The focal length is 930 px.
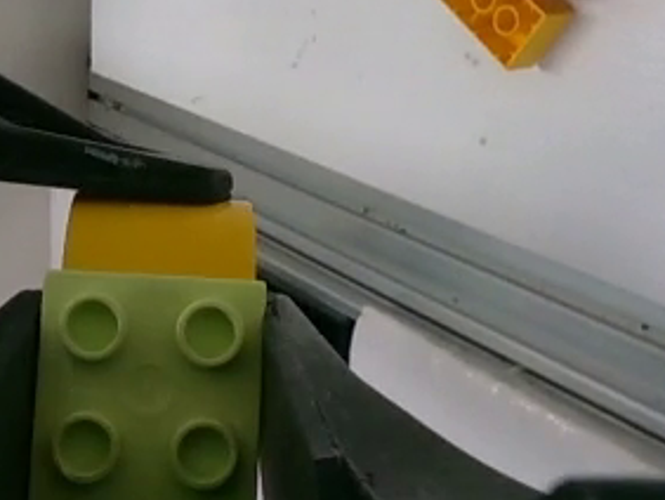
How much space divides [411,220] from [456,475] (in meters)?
0.45

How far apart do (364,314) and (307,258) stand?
0.07m

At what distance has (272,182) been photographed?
61.6cm

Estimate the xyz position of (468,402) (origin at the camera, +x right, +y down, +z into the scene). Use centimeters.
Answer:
(6.9, 7.9, 50.4)

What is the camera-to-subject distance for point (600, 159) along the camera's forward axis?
428 millimetres

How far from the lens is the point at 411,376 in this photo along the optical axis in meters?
0.53

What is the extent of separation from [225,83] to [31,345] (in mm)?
513

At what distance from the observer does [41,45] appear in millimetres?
780

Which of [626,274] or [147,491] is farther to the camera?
[626,274]

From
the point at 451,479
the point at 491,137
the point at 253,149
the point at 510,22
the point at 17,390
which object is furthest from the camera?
the point at 253,149

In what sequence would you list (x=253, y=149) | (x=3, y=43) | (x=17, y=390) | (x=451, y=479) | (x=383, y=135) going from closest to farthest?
(x=451, y=479) < (x=17, y=390) < (x=383, y=135) < (x=253, y=149) < (x=3, y=43)

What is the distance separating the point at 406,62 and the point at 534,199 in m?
0.10

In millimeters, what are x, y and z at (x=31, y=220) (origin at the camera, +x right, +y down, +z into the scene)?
(-283, -27, 845)

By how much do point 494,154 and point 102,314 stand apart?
36.0cm

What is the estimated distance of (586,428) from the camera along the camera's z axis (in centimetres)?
45.8

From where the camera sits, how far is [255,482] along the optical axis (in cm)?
13.1

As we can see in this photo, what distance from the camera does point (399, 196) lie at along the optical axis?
0.52 m

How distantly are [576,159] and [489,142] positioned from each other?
4.9 centimetres

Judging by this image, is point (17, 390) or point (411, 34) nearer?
point (17, 390)

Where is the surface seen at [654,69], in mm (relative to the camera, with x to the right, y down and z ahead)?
(131, -75, 401)

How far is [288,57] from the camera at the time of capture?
0.57 m

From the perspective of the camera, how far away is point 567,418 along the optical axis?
0.47 m
